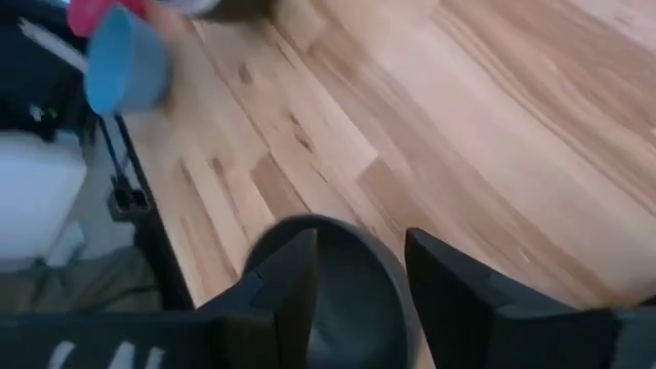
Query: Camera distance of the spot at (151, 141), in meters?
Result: 0.524 meters.
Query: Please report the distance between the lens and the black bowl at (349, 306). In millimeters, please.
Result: 279 millimeters.
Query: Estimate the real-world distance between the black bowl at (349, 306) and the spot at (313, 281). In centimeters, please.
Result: 20.2 centimeters.
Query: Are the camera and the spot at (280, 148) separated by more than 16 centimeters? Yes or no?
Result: Yes.
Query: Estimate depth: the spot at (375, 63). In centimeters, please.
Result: 29.9 centimeters.
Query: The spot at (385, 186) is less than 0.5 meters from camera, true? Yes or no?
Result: Yes.
